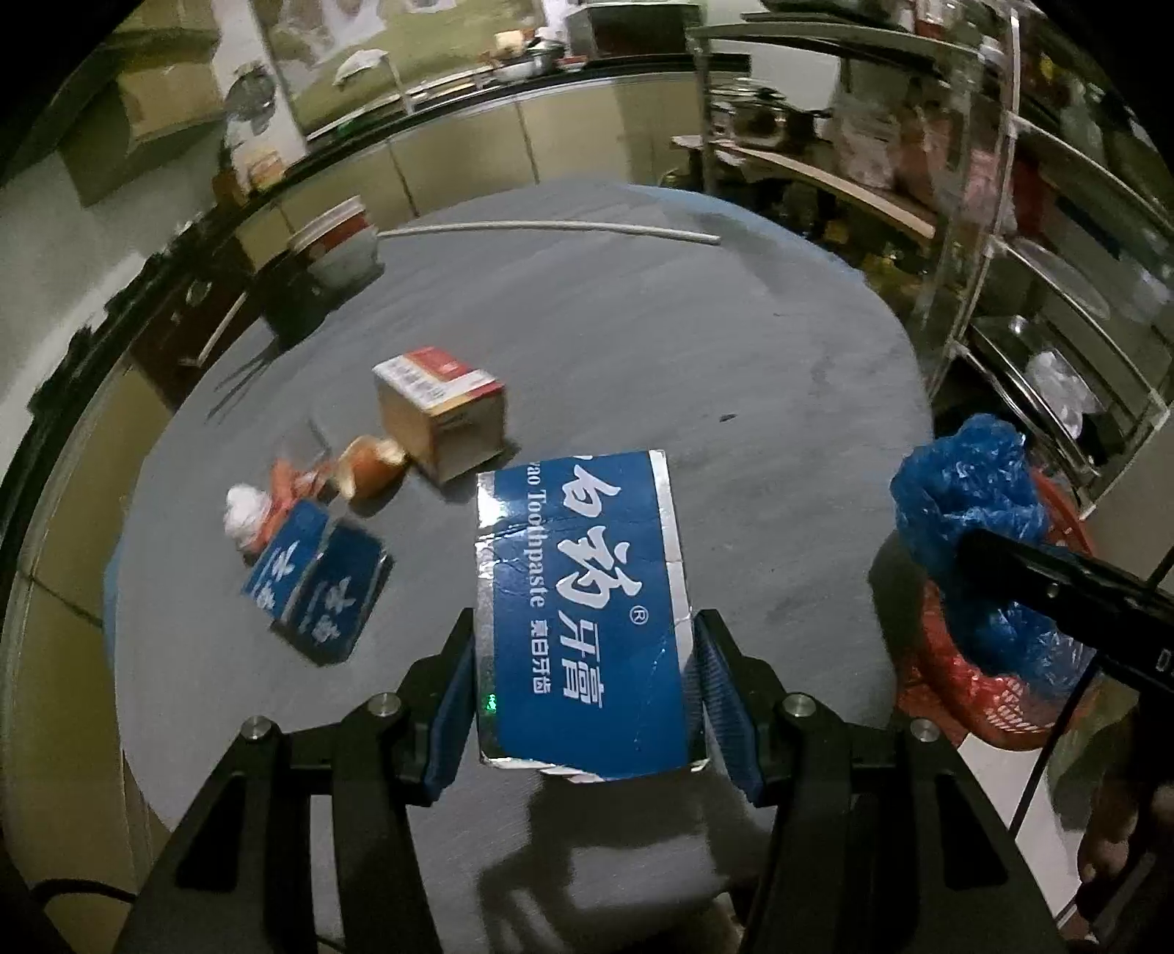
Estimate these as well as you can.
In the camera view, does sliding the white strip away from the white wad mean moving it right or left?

right

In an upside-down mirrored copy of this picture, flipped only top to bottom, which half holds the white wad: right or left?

left

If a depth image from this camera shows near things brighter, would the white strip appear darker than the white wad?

yes

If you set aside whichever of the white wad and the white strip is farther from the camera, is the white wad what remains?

yes

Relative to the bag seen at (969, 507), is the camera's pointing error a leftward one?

yes

